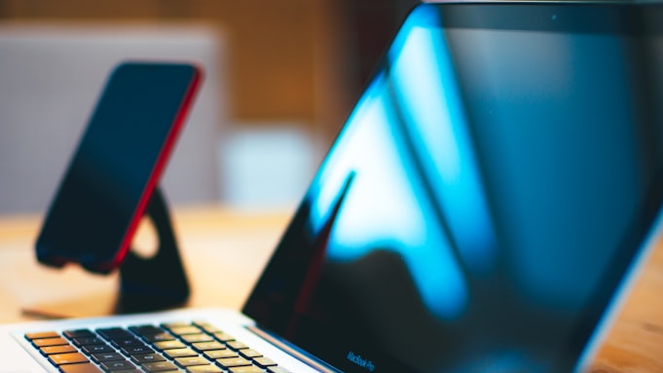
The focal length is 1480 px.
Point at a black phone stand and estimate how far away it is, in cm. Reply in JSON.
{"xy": [154, 269], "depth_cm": 93.4}
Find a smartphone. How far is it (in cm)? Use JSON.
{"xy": [116, 165], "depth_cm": 93.3}
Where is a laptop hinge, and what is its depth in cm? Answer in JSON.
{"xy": [324, 368], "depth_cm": 72.2}
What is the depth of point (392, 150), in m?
0.772
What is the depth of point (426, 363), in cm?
67.4
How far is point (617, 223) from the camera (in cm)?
62.8
